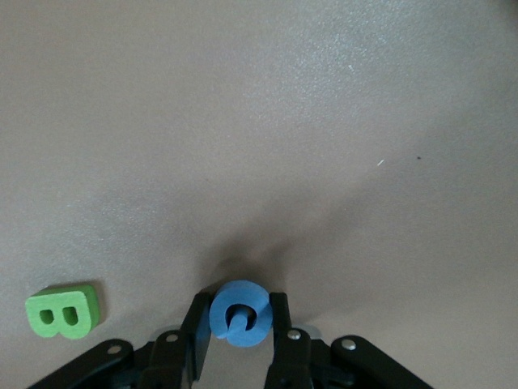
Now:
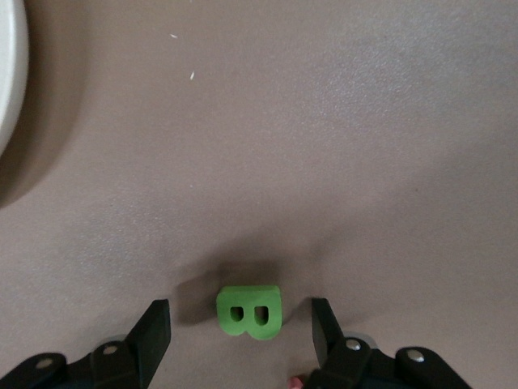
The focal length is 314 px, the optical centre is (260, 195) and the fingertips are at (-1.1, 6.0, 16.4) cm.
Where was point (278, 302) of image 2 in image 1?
[84, 302]
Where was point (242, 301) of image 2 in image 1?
[49, 304]
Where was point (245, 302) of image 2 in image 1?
[53, 304]
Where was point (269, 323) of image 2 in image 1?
[80, 323]
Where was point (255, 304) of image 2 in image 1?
[62, 305]
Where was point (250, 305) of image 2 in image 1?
[58, 307]
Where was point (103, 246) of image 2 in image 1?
out of view
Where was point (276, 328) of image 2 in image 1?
[88, 326]
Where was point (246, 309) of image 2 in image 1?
[55, 312]
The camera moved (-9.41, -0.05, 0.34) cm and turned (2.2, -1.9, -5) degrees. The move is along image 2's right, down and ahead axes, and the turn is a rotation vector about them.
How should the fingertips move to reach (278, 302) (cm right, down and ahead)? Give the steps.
Same point in image 1: (84, 302)
Lens distortion: small
With the camera's turn undone = (84, 302) rotated by (-2.2, 1.9, 5) degrees = (86, 298)
Disparity in x = 86 − 278 = -192 px
Pixels from centre = 86 − 260 = -174 px
Depth = (focal length × move right − pixels from centre × move ahead) / disparity = (314 × (-9.41) − (-174) × 0.34) / (-192) = (-2954.74 − (-59.16)) / (-192) = -2895.58 / (-192) = 15.1 cm
Right of the camera = (x − centre x) × depth / focal length = (278 − 260) × 15.1 / 314 = 0.9 cm
Down from the camera = (y − centre y) × depth / focal length = (302 − 195) × 15.1 / 314 = 5.1 cm
Offset = (right, down, depth) − fingertips = (0.9, 5.1, 15.1) − (-1.1, 6.0, 16.4) = (2.0, -0.9, -1.3) cm
Would closing now pinch that exact spot? yes
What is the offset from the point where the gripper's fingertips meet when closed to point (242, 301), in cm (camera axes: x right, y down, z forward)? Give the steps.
Same point in image 1: (49, 304)
Lens distortion: small
With the camera's turn undone = (49, 304) rotated by (-2.2, 1.9, 5) degrees = (52, 297)
Disparity in x = 52 − 242 = -190 px
Pixels from centre = 52 − 260 = -208 px
Depth = (focal length × move right − pixels from centre × move ahead) / disparity = (314 × (-9.41) − (-208) × 0.34) / (-190) = (-2954.74 − (-70.72)) / (-190) = -2884.02 / (-190) = 15.2 cm
Right of the camera = (x − centre x) × depth / focal length = (242 − 260) × 15.2 / 314 = -0.9 cm
Down from the camera = (y − centre y) × depth / focal length = (301 − 195) × 15.2 / 314 = 5.1 cm
Offset = (right, down, depth) − fingertips = (-0.9, 5.1, 15.2) − (-1.1, 6.0, 16.4) = (0.2, -0.9, -1.2) cm
Would closing now pinch that exact spot? yes
